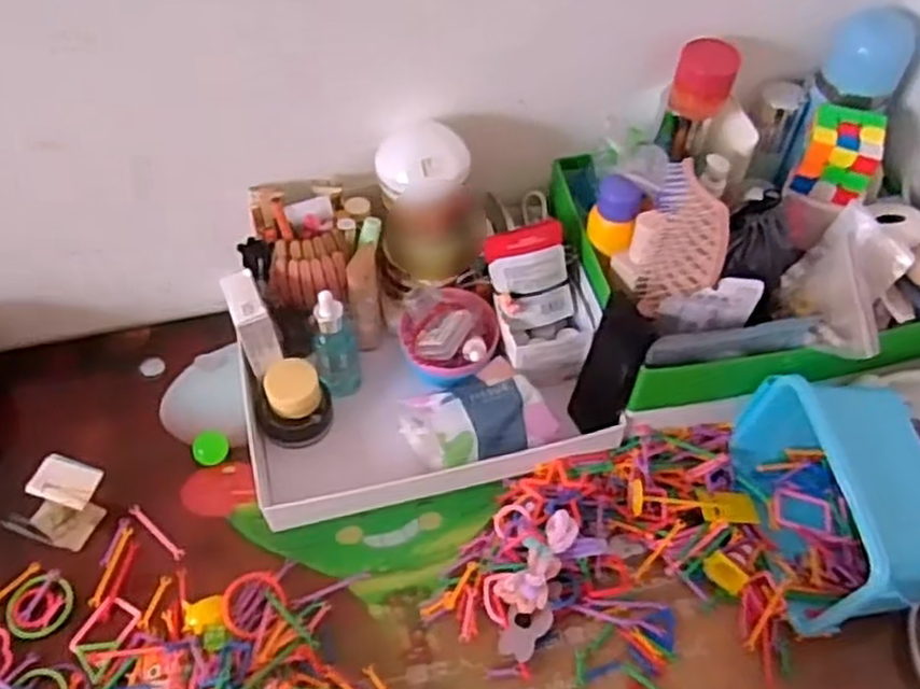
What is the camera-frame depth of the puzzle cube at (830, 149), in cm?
68.6
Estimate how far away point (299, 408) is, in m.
0.674
